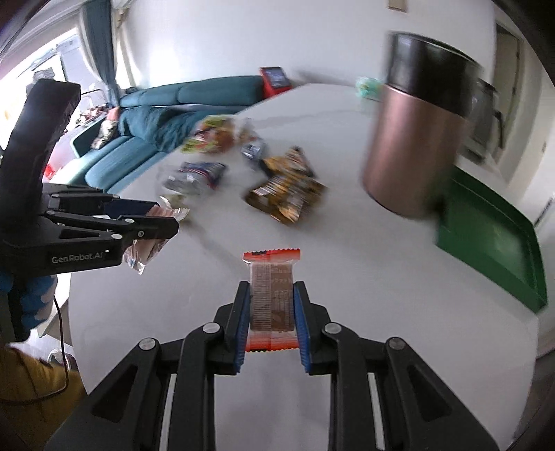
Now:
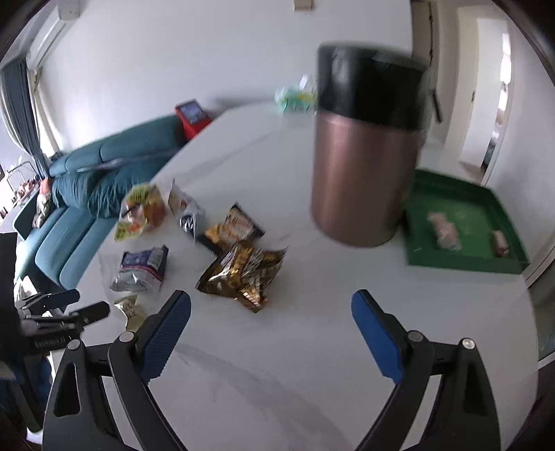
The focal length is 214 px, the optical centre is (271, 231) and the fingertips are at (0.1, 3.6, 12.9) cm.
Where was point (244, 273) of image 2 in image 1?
[290, 192]
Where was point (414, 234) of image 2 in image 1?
[447, 223]
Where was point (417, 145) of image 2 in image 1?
[460, 131]
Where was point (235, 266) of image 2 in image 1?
[284, 185]
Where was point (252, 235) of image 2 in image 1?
[304, 171]
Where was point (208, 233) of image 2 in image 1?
[266, 161]
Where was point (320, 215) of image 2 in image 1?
[370, 178]
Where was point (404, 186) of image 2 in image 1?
[444, 165]
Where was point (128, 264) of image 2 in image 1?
[188, 167]
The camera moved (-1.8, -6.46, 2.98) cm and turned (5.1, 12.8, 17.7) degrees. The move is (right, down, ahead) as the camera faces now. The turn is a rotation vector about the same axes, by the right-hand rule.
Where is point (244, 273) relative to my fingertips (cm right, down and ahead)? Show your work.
In image 1: (290, 192)
Lens distortion: small
Corrected for the turn = (290, 192) rotated by (-5.1, -12.8, -17.7) degrees = (233, 214)
Shift in y = 214 - 273 = -59 px
Pixels from centre = 214 - 231 = -17 px
Depth = (focal length * move down - pixels from centre * move ahead) / shift = (214 * (-6.46) - (-17) * 2.98) / (-59) = (-1382.44 - (-50.66)) / (-59) = -1331.78 / (-59) = 22.6 cm
Right of the camera = (x - centre x) * depth / focal length = (244 - 271) * 22.6 / 214 = -2.9 cm
Down from the camera = (y - centre y) * depth / focal length = (273 - 231) * 22.6 / 214 = 4.4 cm
Offset = (right, down, depth) - fingertips = (-2.9, 4.4, 22.6) - (0.1, 3.6, 12.9) = (-3.0, 0.8, 9.7) cm
Would the fingertips close on that exact spot? no
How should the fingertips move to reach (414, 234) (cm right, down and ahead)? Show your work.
In image 1: (447, 223)
Lens distortion: too large to triangulate
Depth by eye ≈ 23.2 cm
Right of the camera ≈ 18.6 cm
Down from the camera ≈ 0.4 cm
Offset = (right, down, depth) - fingertips = (18.6, 0.4, 23.2) - (0.1, 3.6, 12.9) = (18.5, -3.2, 10.3) cm
Would the fingertips close on that exact spot? no
